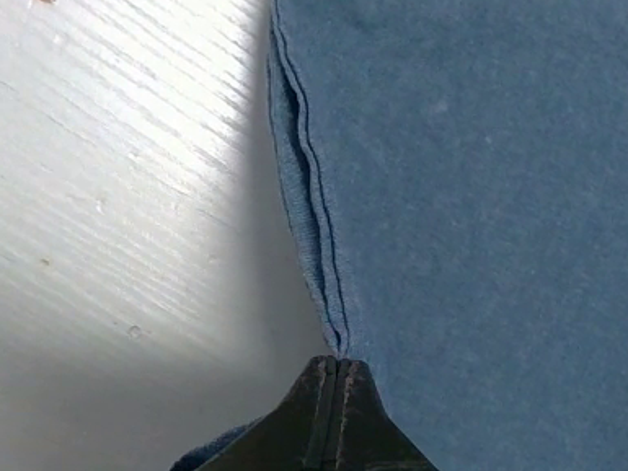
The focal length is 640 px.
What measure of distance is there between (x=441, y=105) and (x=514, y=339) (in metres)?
0.093

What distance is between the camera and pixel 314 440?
0.092 m

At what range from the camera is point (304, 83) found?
0.216 m

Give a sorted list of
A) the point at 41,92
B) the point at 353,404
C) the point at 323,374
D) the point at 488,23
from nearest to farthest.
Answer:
the point at 353,404 → the point at 323,374 → the point at 41,92 → the point at 488,23

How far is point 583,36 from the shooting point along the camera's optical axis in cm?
24.2

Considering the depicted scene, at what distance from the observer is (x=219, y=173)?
21.6cm

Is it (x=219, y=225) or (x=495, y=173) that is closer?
(x=219, y=225)

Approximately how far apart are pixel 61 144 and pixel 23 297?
0.049 meters

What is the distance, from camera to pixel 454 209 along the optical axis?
0.234 meters

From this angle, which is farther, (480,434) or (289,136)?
(480,434)

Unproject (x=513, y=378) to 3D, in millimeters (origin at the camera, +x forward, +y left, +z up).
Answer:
(241, -78, -56)

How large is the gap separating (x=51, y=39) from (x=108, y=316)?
8.6cm

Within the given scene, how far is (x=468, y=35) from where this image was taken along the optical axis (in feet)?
0.759

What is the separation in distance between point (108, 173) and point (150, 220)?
0.019 meters

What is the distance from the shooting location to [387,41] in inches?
8.89

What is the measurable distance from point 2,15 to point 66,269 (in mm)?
76

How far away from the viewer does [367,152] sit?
0.226 metres

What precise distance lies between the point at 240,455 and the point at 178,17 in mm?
162

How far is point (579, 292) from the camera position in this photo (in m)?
0.247

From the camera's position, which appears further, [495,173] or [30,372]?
[495,173]

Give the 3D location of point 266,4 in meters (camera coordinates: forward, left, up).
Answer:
(0.218, 0.015, 0.075)

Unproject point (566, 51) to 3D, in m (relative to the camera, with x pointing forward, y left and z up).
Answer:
(0.241, -0.095, 0.069)

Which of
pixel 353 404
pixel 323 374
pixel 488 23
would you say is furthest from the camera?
pixel 488 23
